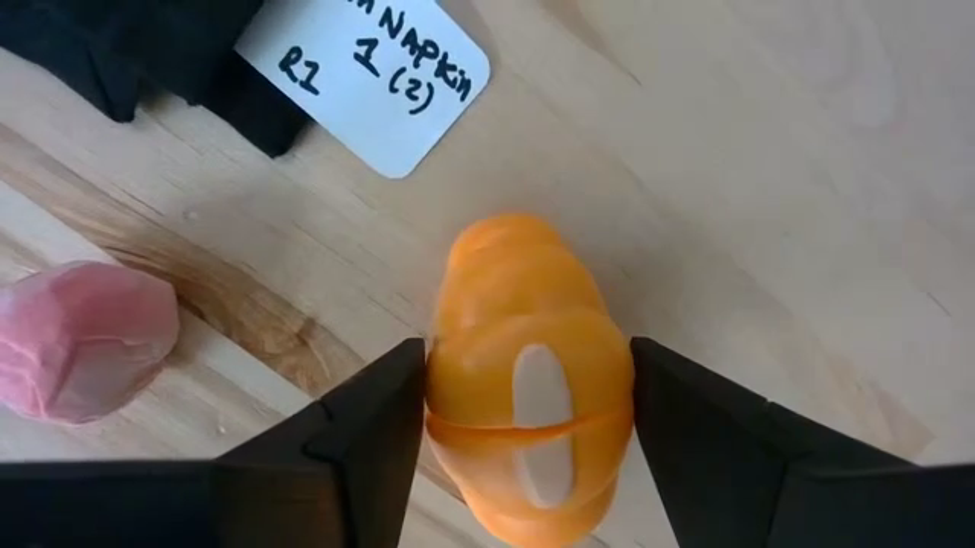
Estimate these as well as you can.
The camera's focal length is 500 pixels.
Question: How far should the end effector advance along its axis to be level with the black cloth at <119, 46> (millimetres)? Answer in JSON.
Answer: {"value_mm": 10}

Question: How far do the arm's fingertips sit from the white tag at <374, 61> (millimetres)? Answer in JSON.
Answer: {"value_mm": 74}

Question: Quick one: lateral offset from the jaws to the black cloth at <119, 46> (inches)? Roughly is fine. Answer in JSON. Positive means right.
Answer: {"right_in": -3}

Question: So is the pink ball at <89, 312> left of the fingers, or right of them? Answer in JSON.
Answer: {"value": "left"}

